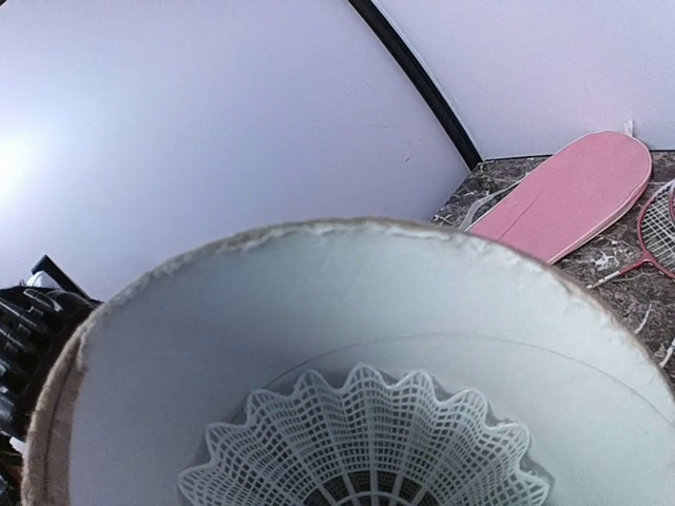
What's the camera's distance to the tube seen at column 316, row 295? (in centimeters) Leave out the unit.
5.4
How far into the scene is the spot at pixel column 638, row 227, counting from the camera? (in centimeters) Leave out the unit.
33.7
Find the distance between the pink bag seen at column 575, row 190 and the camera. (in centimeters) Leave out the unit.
46.2
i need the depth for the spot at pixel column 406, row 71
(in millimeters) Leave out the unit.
727
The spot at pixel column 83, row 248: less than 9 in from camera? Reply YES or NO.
NO.
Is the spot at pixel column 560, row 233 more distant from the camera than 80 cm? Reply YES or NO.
NO.
